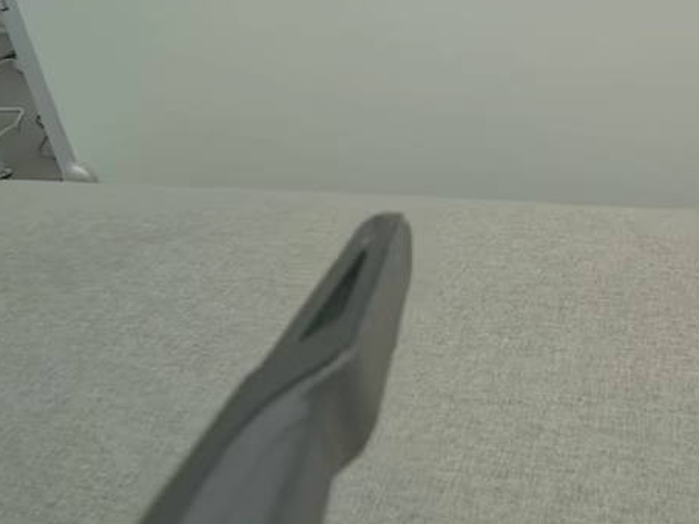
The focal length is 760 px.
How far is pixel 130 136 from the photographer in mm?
900

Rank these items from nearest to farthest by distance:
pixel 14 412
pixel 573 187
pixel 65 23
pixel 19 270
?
pixel 14 412 < pixel 19 270 < pixel 573 187 < pixel 65 23

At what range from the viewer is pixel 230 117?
815 millimetres

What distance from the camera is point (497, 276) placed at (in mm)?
392

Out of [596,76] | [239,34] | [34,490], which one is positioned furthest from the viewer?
[239,34]

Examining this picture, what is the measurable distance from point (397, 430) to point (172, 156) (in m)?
0.64

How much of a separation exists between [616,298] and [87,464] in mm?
232

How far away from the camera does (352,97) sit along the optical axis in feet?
2.39

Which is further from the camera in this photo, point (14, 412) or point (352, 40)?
point (352, 40)

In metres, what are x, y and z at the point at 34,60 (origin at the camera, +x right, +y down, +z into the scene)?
(-0.334, -0.221, 0.897)

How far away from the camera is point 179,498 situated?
0.07 m

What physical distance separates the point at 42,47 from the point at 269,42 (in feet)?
0.95

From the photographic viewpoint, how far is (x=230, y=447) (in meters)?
0.08

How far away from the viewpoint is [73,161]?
0.96m

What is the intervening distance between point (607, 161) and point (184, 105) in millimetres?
444

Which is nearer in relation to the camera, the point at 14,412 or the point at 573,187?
the point at 14,412

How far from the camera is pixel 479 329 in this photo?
1.162 ft

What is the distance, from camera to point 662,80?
0.57m

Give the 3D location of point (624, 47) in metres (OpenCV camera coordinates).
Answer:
(0.218, -0.173, 0.574)

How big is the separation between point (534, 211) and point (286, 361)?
1.291 ft

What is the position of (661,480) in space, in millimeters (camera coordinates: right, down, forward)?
(108, 78, 262)

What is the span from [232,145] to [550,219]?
1.540 feet

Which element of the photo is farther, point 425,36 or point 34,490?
point 425,36
